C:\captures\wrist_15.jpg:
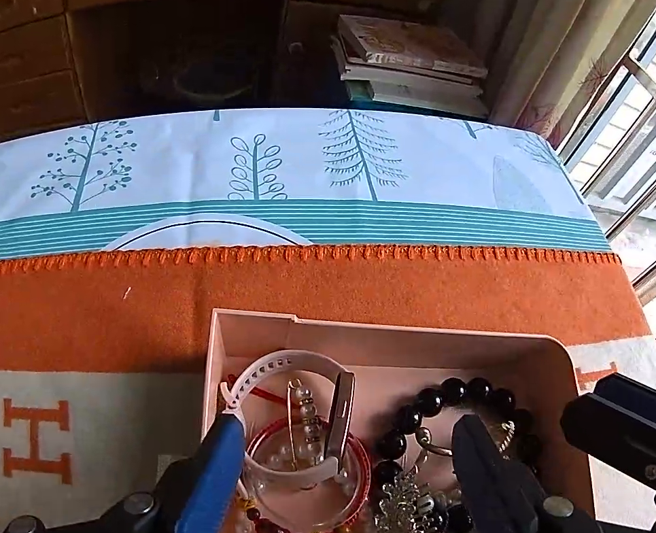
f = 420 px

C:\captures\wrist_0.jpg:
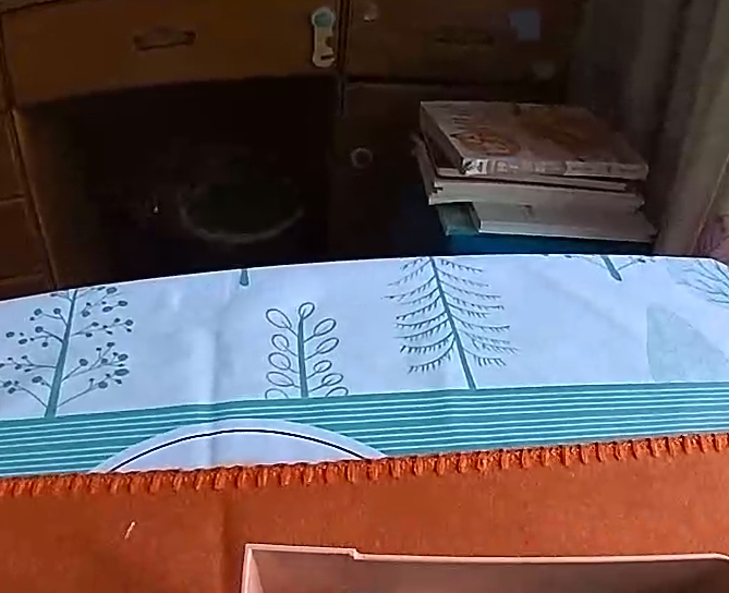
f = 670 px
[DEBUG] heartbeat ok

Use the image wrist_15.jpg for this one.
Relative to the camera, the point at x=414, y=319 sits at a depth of 23.6 centimeters.
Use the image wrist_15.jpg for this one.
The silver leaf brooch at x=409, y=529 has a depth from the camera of 15.5 centimeters.
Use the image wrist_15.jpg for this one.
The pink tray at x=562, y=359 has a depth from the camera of 18.8 centimeters.
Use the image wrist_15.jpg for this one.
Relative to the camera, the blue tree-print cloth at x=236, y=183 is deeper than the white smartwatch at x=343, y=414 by 10.7 centimeters.
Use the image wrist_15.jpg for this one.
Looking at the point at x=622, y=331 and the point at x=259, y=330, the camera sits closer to the point at x=259, y=330.
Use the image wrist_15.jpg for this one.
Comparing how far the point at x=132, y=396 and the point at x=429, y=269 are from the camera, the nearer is the point at x=132, y=396.
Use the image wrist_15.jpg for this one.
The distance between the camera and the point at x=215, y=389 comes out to 16.6 centimeters.
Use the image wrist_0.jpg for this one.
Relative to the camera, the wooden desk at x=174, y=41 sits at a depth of 87.9 centimeters.
